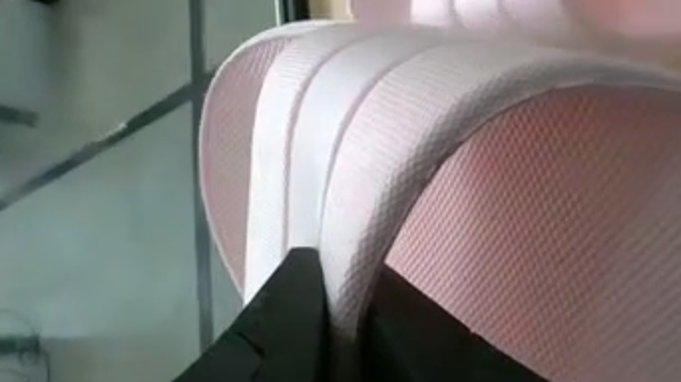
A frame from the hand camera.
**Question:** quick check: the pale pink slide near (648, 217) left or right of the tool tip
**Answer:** right

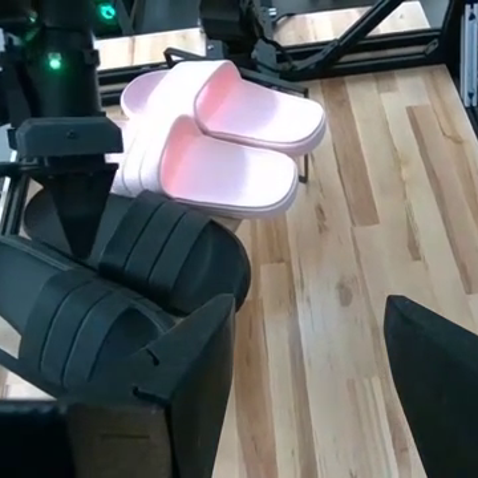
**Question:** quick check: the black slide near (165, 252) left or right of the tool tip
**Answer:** left

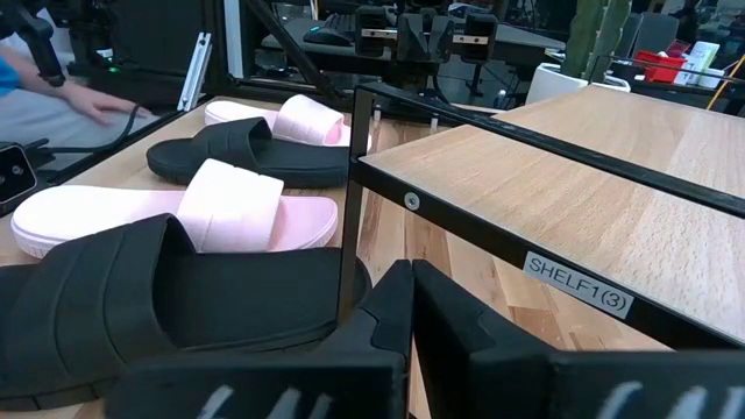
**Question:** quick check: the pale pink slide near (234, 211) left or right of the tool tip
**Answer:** left

